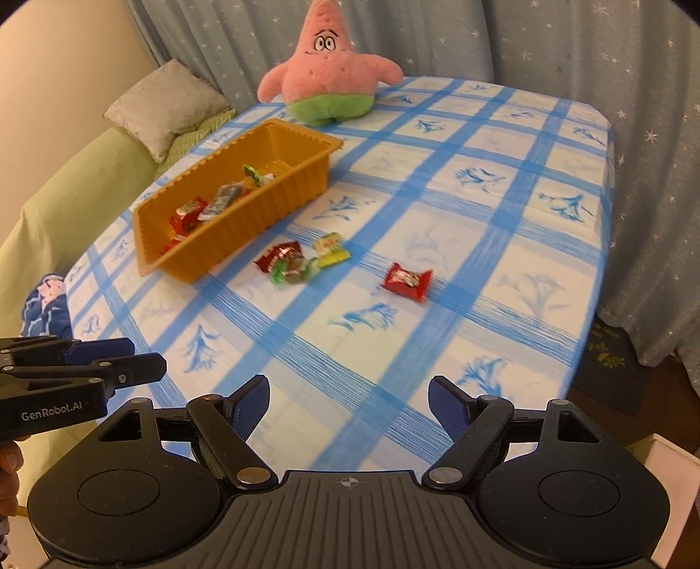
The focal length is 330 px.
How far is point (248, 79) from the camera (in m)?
1.06
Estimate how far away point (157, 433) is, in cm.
6.5
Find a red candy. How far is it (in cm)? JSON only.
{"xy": [411, 285], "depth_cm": 26.4}
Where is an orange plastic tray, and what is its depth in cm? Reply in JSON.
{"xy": [295, 152], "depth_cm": 43.9}
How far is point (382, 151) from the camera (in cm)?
43.0
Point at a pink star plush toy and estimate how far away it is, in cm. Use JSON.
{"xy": [327, 82], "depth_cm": 43.7}
